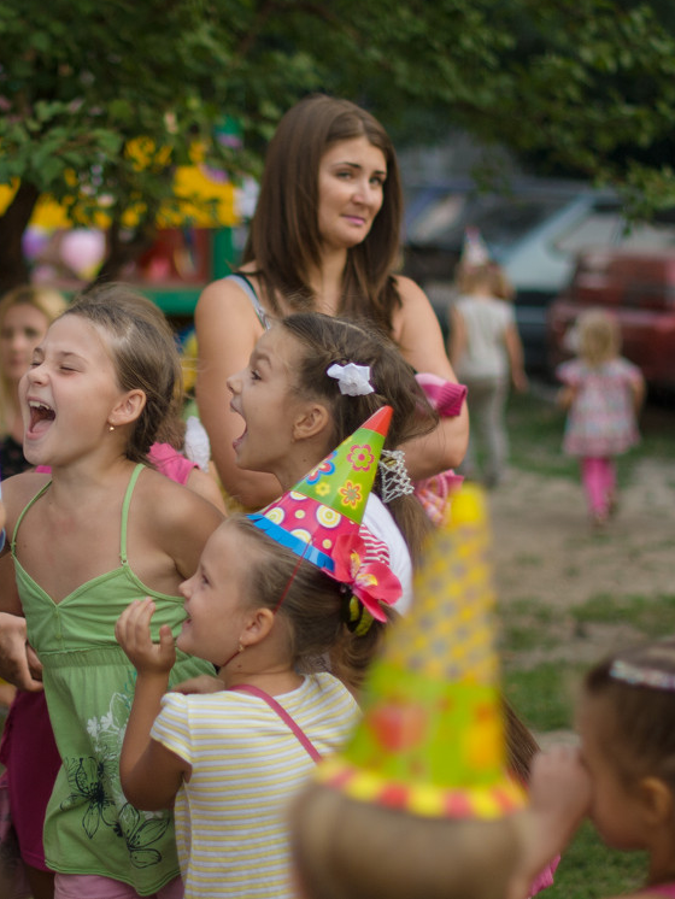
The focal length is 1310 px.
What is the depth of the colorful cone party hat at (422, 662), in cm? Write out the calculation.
Edge pixels: (479, 488), (330, 785)
Real size ≈ 30.8 cm
Size in the image = √((479 - 330)² + (785 - 488)²) = 332 px
Distance = focal length · real size / size in the image = 1310 · 30.8 / 332 = 121.5 cm
